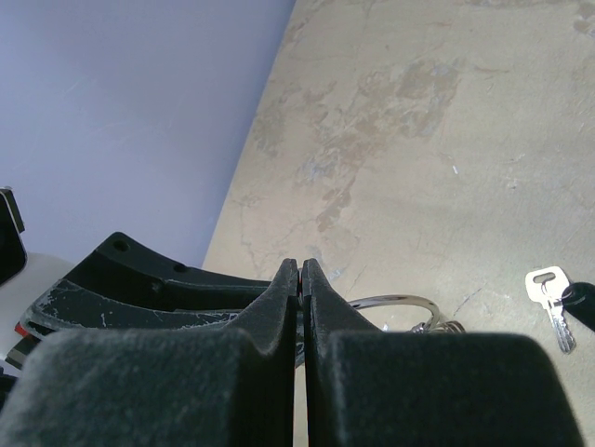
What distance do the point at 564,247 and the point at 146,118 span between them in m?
0.584

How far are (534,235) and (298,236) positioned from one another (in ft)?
0.873

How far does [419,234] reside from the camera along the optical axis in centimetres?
32.5

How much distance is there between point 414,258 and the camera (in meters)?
0.323

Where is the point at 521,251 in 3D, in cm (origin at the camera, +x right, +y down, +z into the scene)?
(15.4, 1.7, 25.7)

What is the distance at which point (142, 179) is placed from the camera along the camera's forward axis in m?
0.603

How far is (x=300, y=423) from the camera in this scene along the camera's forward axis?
1.219 feet

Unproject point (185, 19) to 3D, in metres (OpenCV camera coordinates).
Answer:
(-0.194, -0.342, 0.592)

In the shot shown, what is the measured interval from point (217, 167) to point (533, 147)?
0.520 meters

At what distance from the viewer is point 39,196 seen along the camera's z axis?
530 millimetres

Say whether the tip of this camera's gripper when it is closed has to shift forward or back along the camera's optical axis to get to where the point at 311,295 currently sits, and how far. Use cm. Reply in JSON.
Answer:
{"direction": "back", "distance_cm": 4.7}

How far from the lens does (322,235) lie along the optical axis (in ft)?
1.398

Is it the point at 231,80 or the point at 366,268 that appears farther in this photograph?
the point at 231,80

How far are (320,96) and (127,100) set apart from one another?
0.307m

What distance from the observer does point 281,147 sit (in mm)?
549

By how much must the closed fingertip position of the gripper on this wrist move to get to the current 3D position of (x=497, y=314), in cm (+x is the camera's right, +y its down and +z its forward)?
(13.9, 4.5, 10.8)

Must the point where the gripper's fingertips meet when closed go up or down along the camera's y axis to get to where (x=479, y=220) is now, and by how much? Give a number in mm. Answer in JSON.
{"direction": "up", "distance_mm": 22}

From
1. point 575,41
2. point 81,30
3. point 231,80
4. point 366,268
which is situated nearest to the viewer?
point 575,41

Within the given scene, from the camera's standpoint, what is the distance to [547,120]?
0.266 meters

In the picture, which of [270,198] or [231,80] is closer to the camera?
[270,198]

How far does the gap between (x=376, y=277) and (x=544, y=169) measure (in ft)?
0.537

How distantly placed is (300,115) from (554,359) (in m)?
0.422

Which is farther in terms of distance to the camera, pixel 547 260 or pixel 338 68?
pixel 338 68

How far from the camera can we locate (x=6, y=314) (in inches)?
6.08

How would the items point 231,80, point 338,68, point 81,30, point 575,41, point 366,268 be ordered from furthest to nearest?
1. point 231,80
2. point 81,30
3. point 338,68
4. point 366,268
5. point 575,41

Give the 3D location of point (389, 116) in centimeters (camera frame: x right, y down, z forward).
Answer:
(9.2, -12.0, 39.2)

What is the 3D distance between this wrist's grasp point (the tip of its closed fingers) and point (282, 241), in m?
0.335
